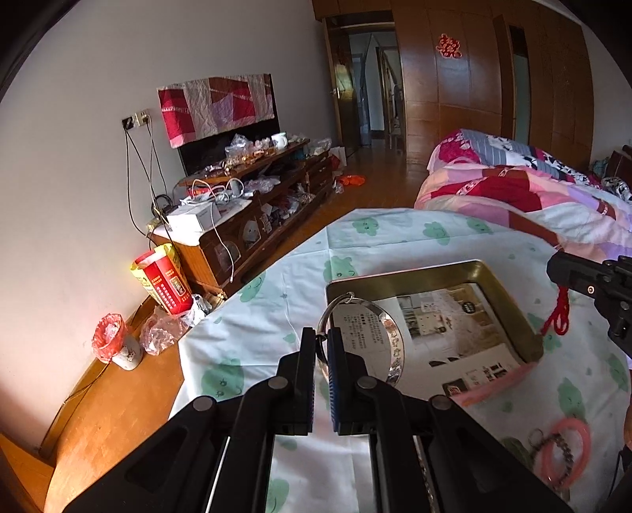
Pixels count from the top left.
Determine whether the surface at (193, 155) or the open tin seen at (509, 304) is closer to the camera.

the open tin seen at (509, 304)

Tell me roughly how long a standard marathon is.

About 42 kilometres

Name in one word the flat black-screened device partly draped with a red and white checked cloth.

Television

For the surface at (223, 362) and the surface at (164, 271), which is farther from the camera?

the surface at (164, 271)

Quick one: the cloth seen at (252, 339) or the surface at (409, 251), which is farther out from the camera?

the surface at (409, 251)

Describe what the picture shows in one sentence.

A black gripper holds a silver bangle above a newspaper-lined tray on a light cloth with green patterns, in a room with a bed and a cluttered wooden TV stand.

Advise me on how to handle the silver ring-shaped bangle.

Grip it gently by its band so that it doesn't bend or slip.

